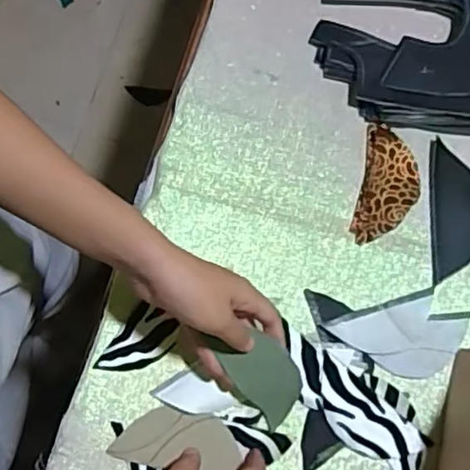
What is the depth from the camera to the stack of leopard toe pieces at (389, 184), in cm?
57.3
